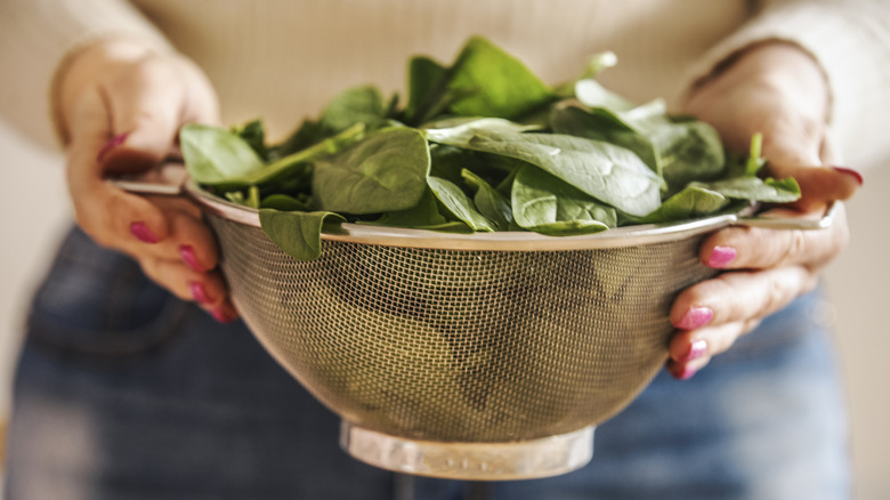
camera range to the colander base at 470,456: 52 cm
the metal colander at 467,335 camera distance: 48 cm
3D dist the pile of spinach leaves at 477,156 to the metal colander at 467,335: 9 cm
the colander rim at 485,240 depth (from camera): 45 cm
